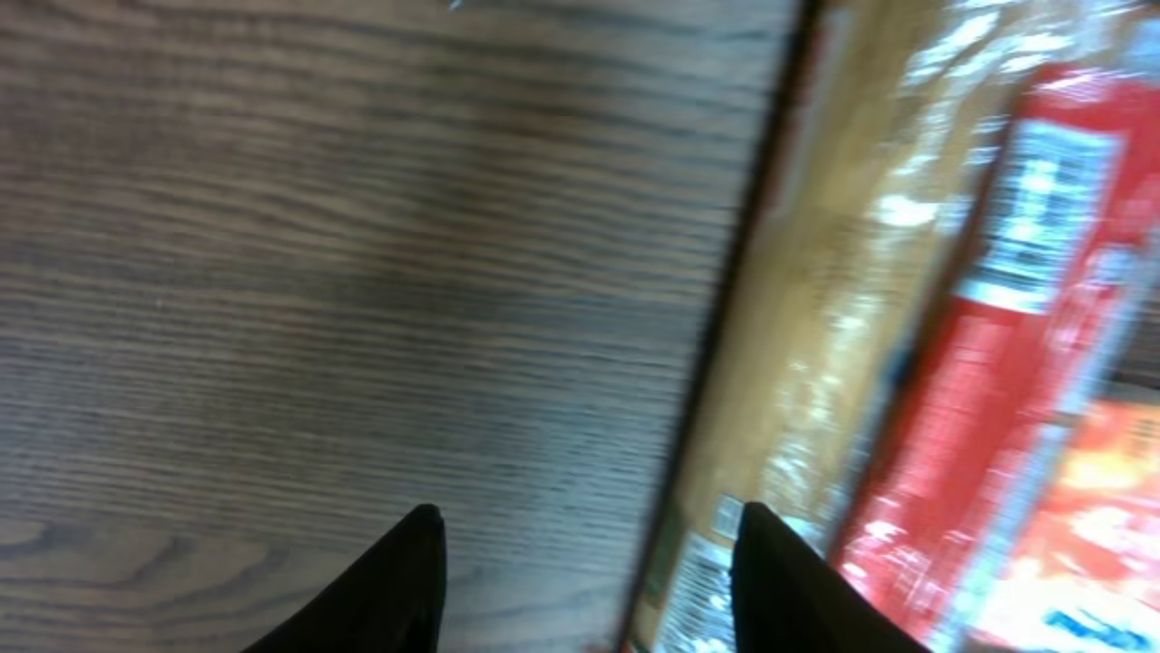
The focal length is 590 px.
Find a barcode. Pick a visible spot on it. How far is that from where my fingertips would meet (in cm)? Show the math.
Where the fingertips would meet: at (575, 536), depth ~ 9.5 cm
Barcode: at (1061, 156), depth ~ 10.3 cm
Ahead = object depth - fingertip depth = 10.3 - 9.5 = 0.8 cm
Right of the fingertips ~ 8.6 cm
Down from the fingertips ~ -6.4 cm
Total distance = sqrt(ahead**2 + right**2 + down**2) = sqrt(0.8**2 + 8.6**2 + (-6.4)**2) = 10.7 cm
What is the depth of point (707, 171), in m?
0.144
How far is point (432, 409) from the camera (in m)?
0.166
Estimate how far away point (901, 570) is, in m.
0.132
